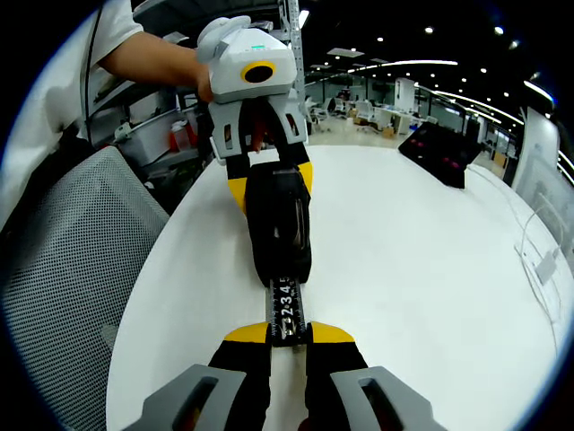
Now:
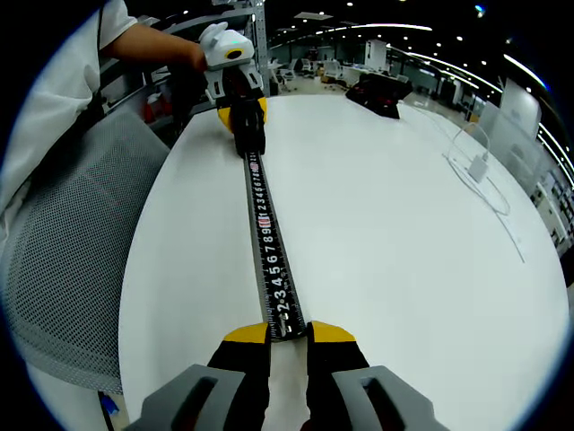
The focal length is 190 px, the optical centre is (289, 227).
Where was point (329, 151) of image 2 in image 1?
[408, 286]
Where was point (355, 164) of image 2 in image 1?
[443, 316]
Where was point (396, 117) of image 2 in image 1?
[462, 186]
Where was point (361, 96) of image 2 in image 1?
[418, 152]
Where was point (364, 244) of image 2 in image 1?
out of view
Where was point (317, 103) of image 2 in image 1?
[371, 164]
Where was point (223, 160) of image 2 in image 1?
[227, 286]
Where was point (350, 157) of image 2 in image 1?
[436, 299]
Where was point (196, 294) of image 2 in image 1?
out of view
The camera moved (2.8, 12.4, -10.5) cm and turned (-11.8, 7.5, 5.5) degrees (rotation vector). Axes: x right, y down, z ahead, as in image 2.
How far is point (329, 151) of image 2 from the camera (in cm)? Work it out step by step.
Match in image 1: (408, 286)
Lens distortion: too large to triangulate
Depth: about 26.0 cm
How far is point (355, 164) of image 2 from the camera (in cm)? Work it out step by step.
Match in image 1: (443, 316)
Lens distortion: too large to triangulate
Depth: about 24.0 cm
